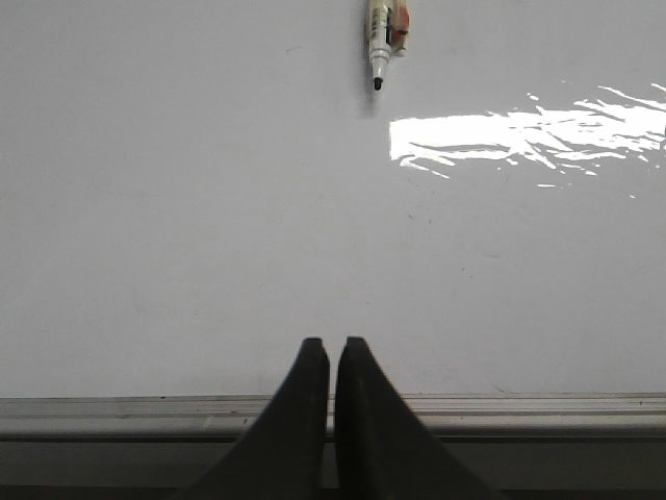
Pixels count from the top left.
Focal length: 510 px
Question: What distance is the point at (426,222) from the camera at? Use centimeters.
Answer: The camera sees the point at (426,222) at a depth of 31.5 cm.

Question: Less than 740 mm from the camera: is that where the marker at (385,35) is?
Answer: yes

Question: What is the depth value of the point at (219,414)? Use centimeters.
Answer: The z-distance from the camera to the point at (219,414) is 28.8 cm.

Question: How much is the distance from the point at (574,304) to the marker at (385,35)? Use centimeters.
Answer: The distance separating the point at (574,304) and the marker at (385,35) is roughly 20.2 cm.

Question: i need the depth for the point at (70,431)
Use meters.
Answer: Looking through the camera, the point at (70,431) is about 0.288 m away.

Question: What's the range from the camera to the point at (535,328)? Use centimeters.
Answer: Measured from the camera, the point at (535,328) is 29.1 cm away.

